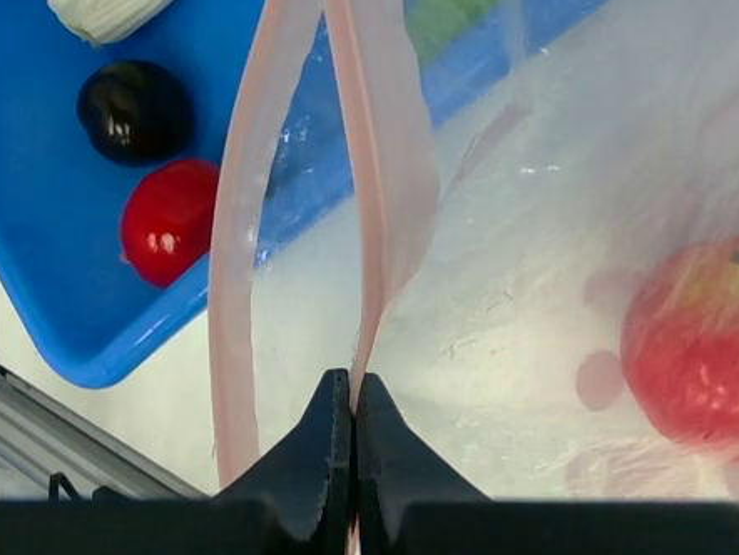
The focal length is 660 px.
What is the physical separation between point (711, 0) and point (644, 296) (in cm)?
12.3

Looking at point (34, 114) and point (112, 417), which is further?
point (112, 417)

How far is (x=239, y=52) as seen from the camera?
389mm

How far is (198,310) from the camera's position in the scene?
0.29m

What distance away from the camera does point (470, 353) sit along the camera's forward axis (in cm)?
34.3

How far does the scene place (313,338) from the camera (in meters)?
0.40

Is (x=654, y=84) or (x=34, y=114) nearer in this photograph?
(x=654, y=84)

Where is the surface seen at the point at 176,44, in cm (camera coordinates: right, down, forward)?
(-12.1, -14.6, 41.3)

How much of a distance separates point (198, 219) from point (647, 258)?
227mm

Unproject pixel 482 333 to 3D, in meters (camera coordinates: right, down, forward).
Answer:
(0.058, 0.029, 0.338)

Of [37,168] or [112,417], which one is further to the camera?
[112,417]

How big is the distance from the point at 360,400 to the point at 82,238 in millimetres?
309

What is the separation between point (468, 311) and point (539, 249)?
4.8cm

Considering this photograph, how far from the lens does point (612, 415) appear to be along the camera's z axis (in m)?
0.31

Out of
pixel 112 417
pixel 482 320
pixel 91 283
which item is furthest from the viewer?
pixel 112 417

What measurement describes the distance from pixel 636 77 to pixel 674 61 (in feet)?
0.05

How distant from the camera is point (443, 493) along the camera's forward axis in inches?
3.10

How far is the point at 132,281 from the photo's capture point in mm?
375

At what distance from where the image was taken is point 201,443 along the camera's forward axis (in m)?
0.48

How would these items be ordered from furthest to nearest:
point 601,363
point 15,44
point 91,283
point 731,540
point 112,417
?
point 112,417, point 15,44, point 91,283, point 601,363, point 731,540

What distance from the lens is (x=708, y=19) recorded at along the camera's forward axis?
270 millimetres

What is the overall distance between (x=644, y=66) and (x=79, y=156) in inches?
12.55

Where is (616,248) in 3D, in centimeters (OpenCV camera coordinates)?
(11.4, -1.3, 30.4)
